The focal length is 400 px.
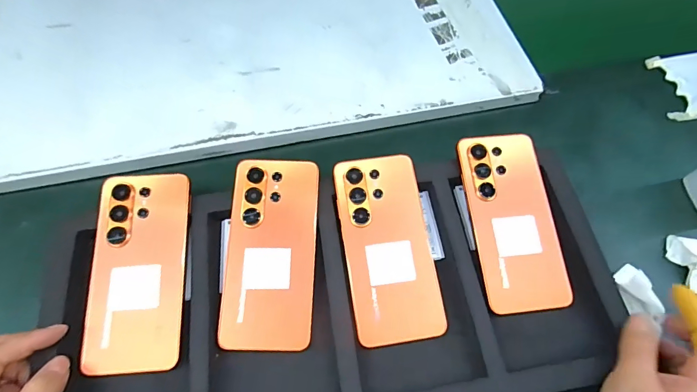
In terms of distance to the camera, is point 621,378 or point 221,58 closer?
point 621,378

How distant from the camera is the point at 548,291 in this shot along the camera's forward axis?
1.146 ft

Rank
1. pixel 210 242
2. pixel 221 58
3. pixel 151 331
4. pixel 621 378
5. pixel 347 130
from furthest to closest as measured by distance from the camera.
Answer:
pixel 221 58 → pixel 347 130 → pixel 210 242 → pixel 151 331 → pixel 621 378

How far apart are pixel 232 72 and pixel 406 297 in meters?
0.321

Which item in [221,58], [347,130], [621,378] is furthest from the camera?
[221,58]

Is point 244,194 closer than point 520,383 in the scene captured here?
No

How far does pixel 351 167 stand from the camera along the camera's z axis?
0.379 meters

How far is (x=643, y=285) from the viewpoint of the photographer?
0.352 m

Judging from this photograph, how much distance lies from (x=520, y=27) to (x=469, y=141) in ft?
4.697

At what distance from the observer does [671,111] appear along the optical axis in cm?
46.8

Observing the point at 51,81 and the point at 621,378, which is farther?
the point at 51,81

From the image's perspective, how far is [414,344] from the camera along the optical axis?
0.335 meters

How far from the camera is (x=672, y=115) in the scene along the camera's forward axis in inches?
18.33

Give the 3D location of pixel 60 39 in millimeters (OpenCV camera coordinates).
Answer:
(-340, -185, 475)

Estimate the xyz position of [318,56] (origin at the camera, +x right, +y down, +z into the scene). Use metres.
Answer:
(-0.036, -0.168, 0.477)

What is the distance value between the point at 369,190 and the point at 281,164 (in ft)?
0.284

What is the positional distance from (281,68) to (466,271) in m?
0.309

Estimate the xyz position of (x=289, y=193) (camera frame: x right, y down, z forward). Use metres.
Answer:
(-0.055, -0.002, 0.371)

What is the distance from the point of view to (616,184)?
16.59 inches

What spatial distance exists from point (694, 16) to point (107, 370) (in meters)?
1.444

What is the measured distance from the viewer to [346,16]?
20.20 inches

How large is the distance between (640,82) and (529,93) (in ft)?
0.503

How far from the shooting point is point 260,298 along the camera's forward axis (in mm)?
340
